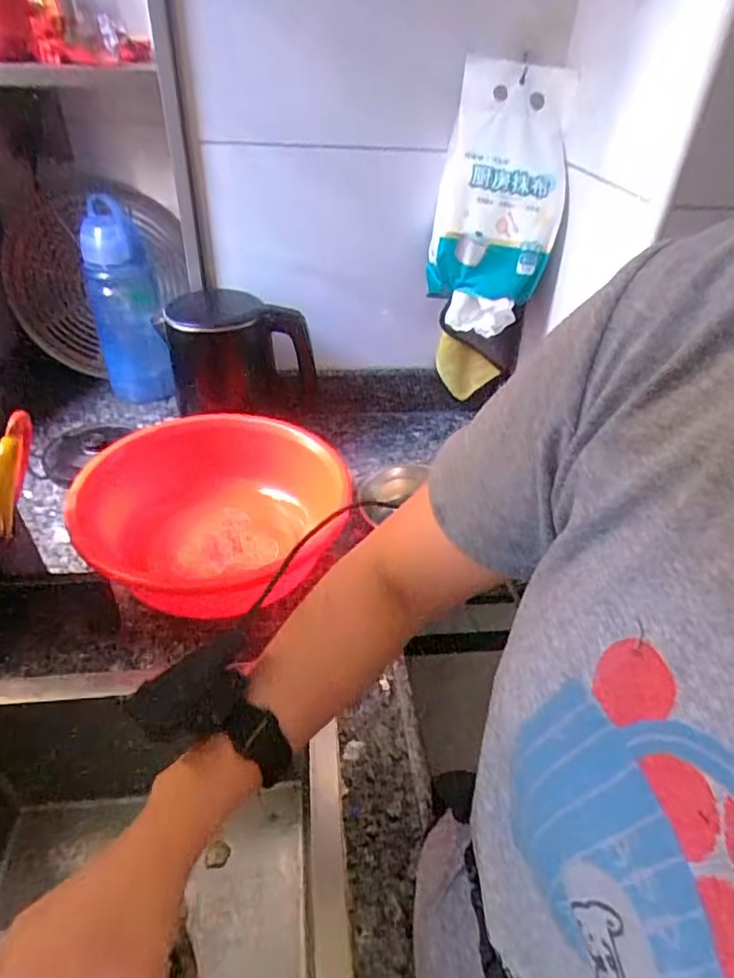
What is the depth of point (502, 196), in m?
0.674
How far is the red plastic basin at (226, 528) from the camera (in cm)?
70.3
